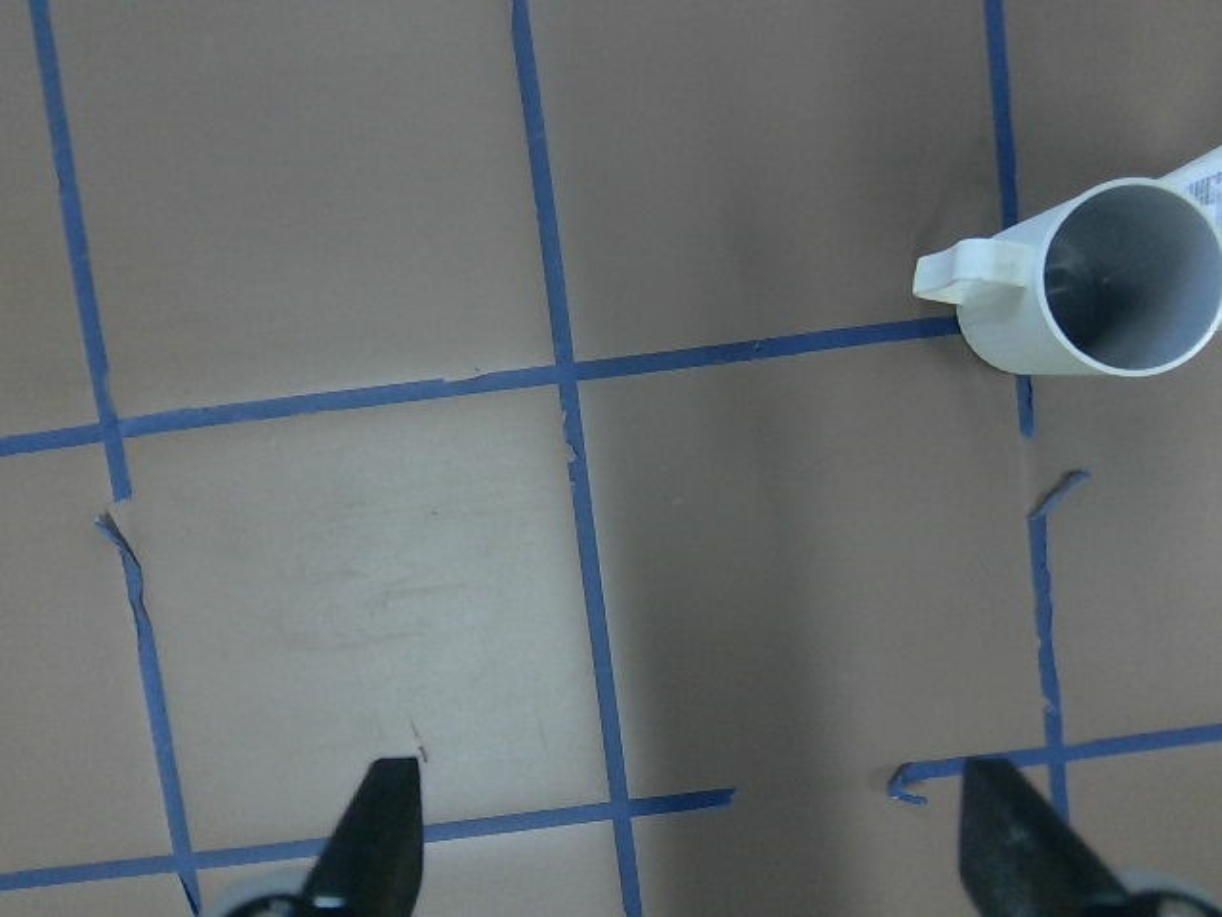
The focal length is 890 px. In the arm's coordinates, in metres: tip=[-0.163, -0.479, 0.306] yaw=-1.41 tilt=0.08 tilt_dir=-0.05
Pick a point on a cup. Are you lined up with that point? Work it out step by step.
Cup: pixel (1117, 277)
Spot straight below the gripper: (635, 550)
Gap right in the picture ≈ 0.241 m
Gap up in the picture ≈ 0.135 m
Picture right, in the arm's axes = (cos(yaw), sin(yaw)) = (cos(-1.41), sin(-1.41)) = (0.160, -0.987)
Picture up, in the arm's axes = (-sin(yaw), cos(yaw)) = (0.987, 0.160)
Move = gap right * picture right + gap up * picture up = 0.241 * (0.160, -0.987) + 0.135 * (0.987, 0.160) = (0.172, -0.216) m
Goal = tip + move = (-0.163, -0.479) + (0.172, -0.216) = (0.009, -0.695) m
Distance to move = sqrt(0.172^2 + (-0.216)^2) = 0.276 m
Lined up (within 0.02 m)? 0.276 >= 0.02, so no
